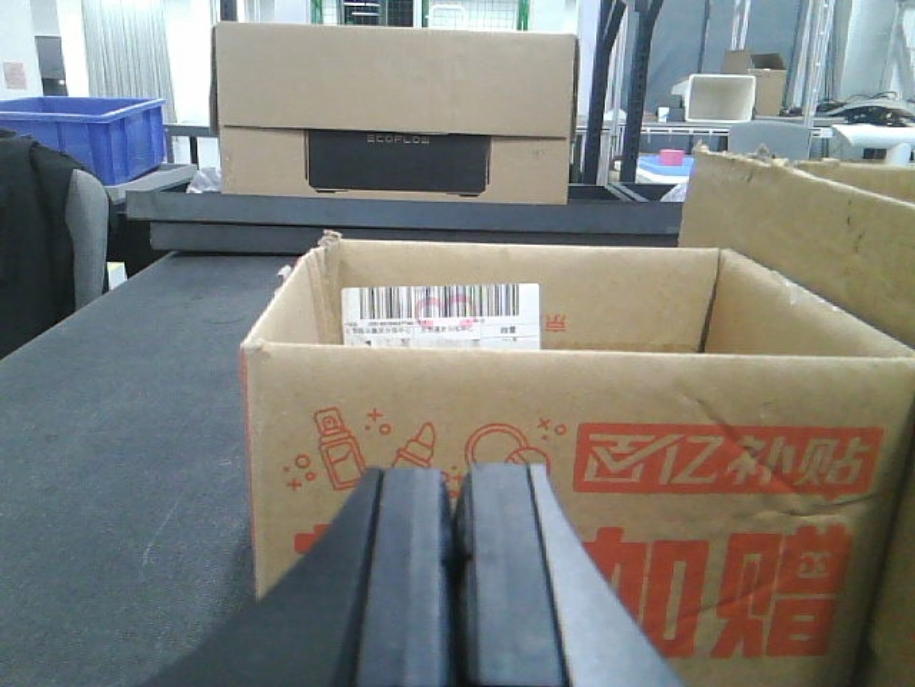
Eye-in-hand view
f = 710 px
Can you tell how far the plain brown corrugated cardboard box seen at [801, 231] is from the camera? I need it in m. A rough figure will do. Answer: The camera is 0.33 m from the plain brown corrugated cardboard box seen at [801, 231].
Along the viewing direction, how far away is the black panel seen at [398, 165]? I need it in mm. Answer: Estimated at 939 mm.
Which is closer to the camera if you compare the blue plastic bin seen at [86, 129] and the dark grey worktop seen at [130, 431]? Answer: The nearer one is the dark grey worktop.
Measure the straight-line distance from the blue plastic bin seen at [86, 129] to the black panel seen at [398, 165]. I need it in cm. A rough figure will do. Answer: Best guess: 84 cm.
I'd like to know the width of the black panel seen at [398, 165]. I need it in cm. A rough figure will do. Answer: About 7 cm, judging by the image.
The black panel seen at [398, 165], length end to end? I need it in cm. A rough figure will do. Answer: About 24 cm.
